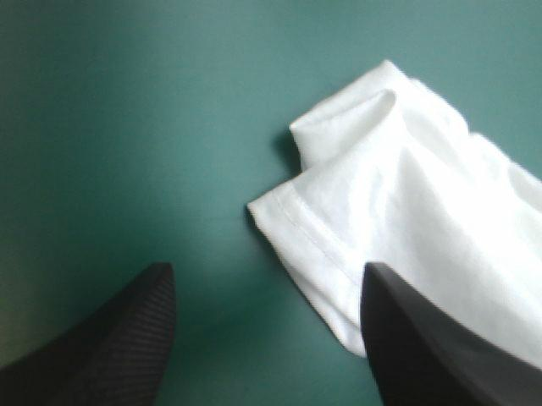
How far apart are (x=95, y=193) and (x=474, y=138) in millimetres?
167

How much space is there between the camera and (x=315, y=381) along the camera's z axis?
0.16 meters

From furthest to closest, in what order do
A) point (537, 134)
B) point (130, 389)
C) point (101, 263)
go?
point (537, 134) → point (101, 263) → point (130, 389)

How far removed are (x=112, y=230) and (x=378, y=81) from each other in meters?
0.13

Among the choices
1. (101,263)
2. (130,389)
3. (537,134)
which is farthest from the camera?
(537,134)

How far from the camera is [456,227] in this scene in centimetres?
18.5

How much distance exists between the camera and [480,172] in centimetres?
19.5

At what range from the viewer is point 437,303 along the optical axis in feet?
0.58

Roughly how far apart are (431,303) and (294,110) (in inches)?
4.09

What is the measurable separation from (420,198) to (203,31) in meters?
0.12

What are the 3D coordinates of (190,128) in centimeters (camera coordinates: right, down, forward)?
(-3.0, -2.1, 16.4)

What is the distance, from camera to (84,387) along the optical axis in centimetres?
6.4

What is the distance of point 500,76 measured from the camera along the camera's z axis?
0.21 meters

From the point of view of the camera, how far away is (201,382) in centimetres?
15.2

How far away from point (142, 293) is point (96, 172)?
0.238ft

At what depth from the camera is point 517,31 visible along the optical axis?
8.41 inches

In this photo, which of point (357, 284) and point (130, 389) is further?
point (357, 284)

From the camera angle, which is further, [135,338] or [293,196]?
[293,196]

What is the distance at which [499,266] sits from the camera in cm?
18.7

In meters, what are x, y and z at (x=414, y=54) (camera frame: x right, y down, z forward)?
(0.068, -0.059, 0.195)

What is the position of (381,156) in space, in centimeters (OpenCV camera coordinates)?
(4.9, -1.1, 18.1)

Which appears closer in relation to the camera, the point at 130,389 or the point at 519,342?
the point at 130,389

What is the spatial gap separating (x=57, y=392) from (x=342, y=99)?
0.495 feet
